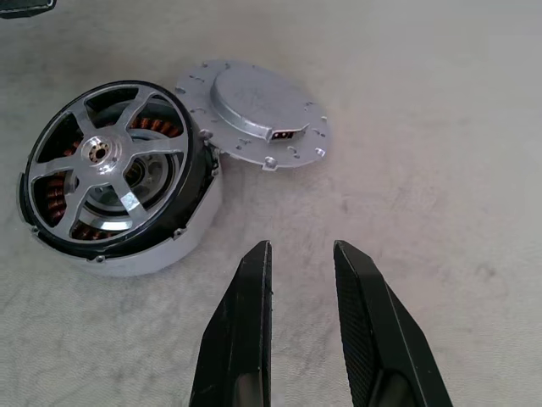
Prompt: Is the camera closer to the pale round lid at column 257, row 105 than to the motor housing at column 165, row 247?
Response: No

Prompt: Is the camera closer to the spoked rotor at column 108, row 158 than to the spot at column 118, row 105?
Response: Yes

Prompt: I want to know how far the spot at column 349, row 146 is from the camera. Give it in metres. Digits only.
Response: 0.208

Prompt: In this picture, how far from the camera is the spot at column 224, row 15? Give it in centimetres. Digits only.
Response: 26.3

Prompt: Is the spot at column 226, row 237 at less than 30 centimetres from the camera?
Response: Yes

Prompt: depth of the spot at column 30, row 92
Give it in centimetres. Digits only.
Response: 21.4

